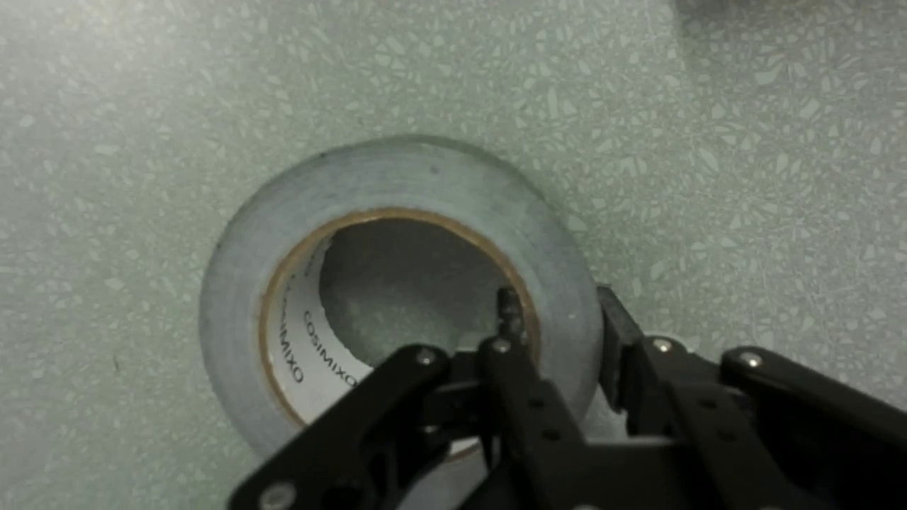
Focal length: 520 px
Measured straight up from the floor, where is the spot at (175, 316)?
0.0 cm
